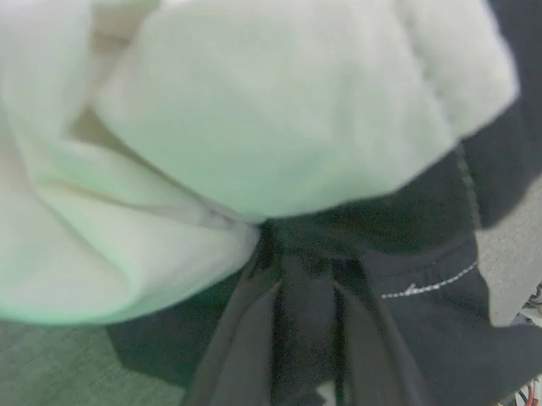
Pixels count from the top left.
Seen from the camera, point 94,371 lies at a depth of 8.8 centimeters.
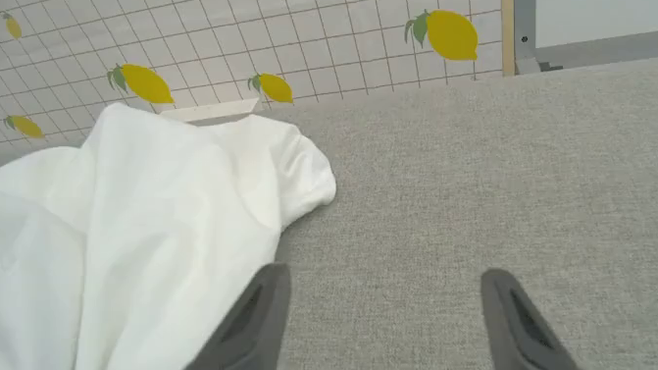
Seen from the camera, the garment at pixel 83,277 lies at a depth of 20.9 centimeters.
